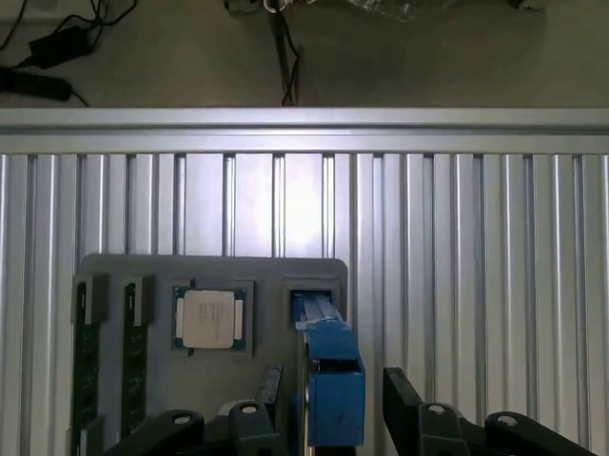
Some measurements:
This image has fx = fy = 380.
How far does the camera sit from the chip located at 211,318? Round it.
About 27 cm
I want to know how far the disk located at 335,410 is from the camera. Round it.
About 13 cm
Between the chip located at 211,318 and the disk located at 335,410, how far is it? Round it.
About 16 cm
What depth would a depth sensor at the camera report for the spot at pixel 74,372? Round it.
About 26 cm
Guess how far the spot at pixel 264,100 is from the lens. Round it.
About 115 cm
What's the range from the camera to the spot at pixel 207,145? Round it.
About 30 cm
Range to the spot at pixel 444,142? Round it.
About 30 cm
